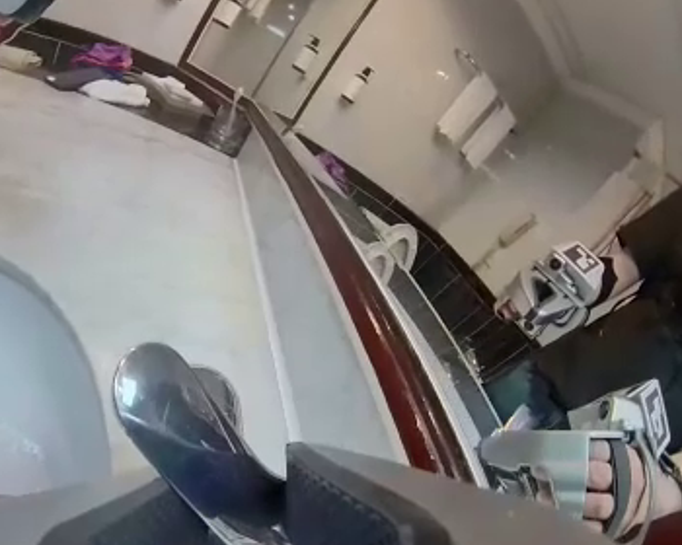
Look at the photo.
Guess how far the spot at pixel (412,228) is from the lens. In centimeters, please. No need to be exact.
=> 162 centimeters.
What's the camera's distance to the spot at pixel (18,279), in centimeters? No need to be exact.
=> 15 centimeters.
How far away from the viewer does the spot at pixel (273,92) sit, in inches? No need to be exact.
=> 46 inches.
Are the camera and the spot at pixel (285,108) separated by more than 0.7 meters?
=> Yes.
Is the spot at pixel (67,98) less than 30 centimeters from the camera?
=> No.
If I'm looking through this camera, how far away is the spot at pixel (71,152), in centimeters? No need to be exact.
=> 30 centimeters.
